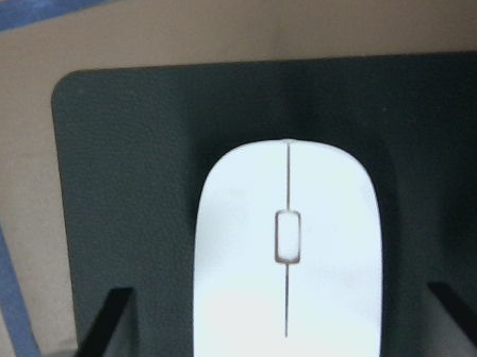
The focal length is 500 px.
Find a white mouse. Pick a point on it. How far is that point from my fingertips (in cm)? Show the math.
Where the fingertips would meet: pixel (276, 299), depth ≈ 16.0 cm
White mouse: pixel (288, 299), depth ≈ 15.2 cm
Ahead = object depth - fingertip depth = 15.2 - 16.0 = -0.8 cm
Right of the fingertips ≈ 0.3 cm
Down from the fingertips ≈ -0.3 cm
Distance = √(ahead² + right² + down²) = √((-0.8)² + 0.3² + (-0.3)²) = 0.9 cm
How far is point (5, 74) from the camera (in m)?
0.171
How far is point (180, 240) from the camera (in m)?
0.175
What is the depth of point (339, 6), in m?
0.160
